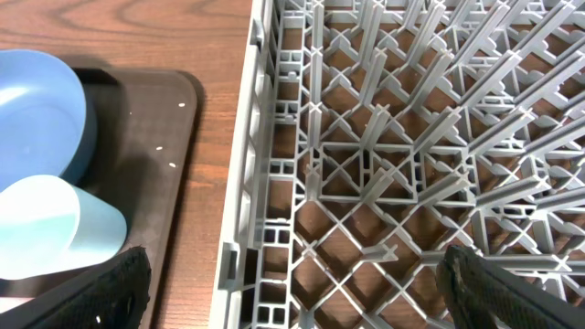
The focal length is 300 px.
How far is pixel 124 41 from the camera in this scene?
38.1cm

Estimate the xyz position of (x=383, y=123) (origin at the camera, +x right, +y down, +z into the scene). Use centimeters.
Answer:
(7.5, -3.2, 23.9)

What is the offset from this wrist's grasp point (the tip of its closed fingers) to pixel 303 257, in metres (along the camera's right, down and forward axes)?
(0.012, 0.050, 0.172)

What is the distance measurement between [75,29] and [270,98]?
1.007ft

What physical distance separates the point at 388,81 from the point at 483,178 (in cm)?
13.6

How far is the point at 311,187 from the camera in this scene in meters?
0.269

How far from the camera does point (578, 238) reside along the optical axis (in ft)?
0.847

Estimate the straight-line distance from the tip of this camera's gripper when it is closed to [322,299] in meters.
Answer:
0.184

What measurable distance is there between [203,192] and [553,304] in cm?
28.6

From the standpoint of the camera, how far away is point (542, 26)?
0.888 ft

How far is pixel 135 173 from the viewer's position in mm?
317

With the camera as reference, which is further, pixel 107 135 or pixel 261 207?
pixel 107 135

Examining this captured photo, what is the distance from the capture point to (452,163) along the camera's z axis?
29.1cm

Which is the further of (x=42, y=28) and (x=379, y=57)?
(x=42, y=28)

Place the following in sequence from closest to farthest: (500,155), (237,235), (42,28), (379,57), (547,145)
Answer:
(237,235), (379,57), (547,145), (500,155), (42,28)

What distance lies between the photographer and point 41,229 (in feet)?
0.856

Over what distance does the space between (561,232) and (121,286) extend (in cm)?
34.9

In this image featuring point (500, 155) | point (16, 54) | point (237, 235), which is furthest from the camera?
point (16, 54)

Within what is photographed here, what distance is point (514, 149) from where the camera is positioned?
283mm

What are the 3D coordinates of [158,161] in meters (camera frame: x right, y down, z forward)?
(-0.142, -0.002, 0.320)

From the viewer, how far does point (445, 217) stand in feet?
0.881

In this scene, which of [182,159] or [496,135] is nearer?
[496,135]

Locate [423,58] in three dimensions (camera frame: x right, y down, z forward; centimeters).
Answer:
(15.2, -11.8, 33.4)

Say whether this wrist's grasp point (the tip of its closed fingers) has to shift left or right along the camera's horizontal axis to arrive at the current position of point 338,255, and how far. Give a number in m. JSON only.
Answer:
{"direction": "right", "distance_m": 0.046}

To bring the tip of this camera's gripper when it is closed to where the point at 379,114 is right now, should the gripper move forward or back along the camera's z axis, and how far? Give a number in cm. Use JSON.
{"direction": "forward", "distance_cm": 13.1}

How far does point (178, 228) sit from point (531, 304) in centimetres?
28.8

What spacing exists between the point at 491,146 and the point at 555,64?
5.73 inches
